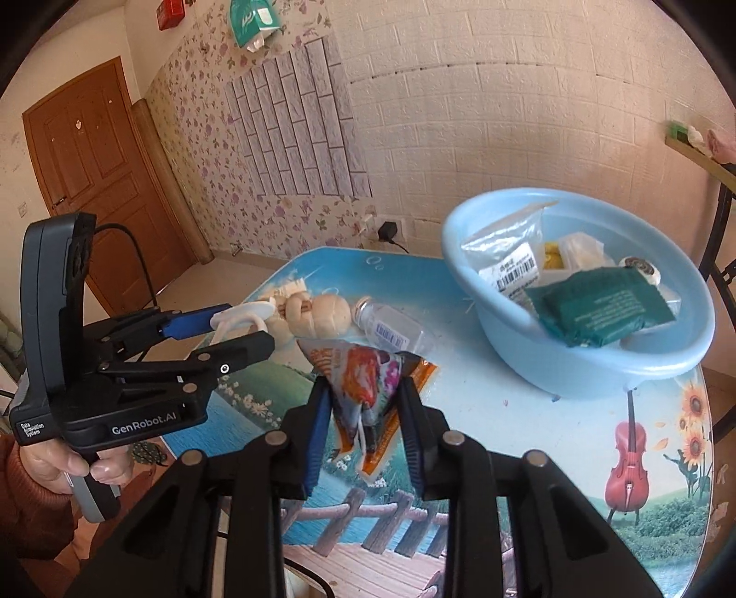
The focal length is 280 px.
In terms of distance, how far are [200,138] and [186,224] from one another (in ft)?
2.66

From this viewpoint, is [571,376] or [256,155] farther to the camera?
[256,155]

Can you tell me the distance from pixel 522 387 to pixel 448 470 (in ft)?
0.53

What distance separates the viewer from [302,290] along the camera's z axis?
32.1cm

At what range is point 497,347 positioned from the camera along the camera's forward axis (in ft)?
0.67

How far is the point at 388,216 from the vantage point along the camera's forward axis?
92.3 cm

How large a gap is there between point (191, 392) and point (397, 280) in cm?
27.2

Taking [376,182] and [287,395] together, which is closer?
[287,395]

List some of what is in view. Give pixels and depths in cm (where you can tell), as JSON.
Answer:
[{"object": "light blue basin", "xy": [599, 364], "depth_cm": 9.6}, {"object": "green pack", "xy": [602, 312], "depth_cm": 9.9}, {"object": "table", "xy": [575, 461], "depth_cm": 13.5}, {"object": "orange snack packet", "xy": [364, 387], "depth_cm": 10.5}, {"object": "wooden door", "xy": [97, 170]}]

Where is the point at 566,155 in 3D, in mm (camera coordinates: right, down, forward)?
(484, -373, 473)

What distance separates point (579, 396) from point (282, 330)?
26.0 centimetres

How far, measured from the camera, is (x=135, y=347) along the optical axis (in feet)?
0.47

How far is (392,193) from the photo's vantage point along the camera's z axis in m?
0.85

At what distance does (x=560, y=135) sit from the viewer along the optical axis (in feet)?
1.48

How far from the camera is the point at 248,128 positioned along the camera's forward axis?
95.1cm

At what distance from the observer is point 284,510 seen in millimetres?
154

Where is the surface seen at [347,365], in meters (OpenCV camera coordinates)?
(-0.008, 0.022, 0.112)

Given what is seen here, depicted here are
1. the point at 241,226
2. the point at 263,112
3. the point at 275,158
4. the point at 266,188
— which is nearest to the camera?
the point at 263,112
